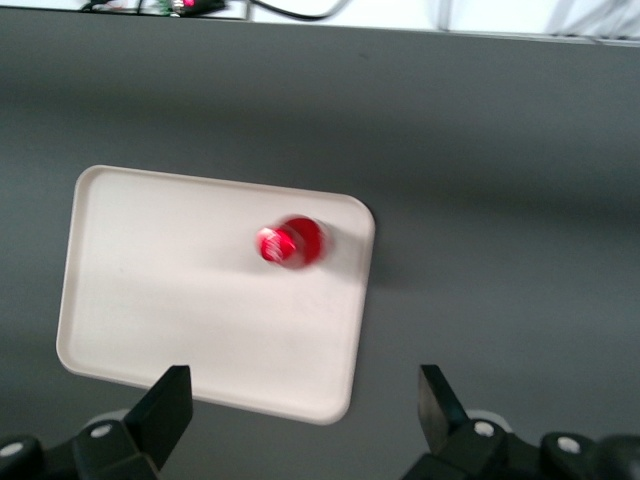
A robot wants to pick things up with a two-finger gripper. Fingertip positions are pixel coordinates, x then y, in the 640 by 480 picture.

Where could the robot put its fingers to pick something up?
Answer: [[271, 216], [305, 274]]

